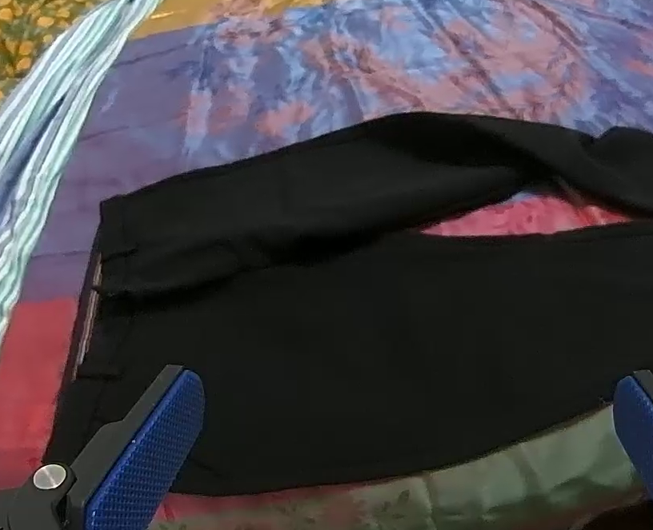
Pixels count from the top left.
[request] Is distance camera to the spot at pixel <194, 253> smaller than 20 centimetres?
Options: Yes | No
[reply] No
[request] Is distance camera to the spot at pixel <268, 488> smaller than 41 centimetres?
Options: No | Yes
[reply] Yes
[request] Is distance camera to the spot at pixel <126, 404> smaller than 20 centimetres?
Options: Yes | No
[reply] No
[request] Is distance camera to the spot at pixel <285, 27> smaller than 100 centimetres?
Options: No | Yes
[reply] Yes
[request] Is distance camera to the spot at pixel <406, 434> smaller than 20 centimetres?
Options: Yes | No
[reply] No
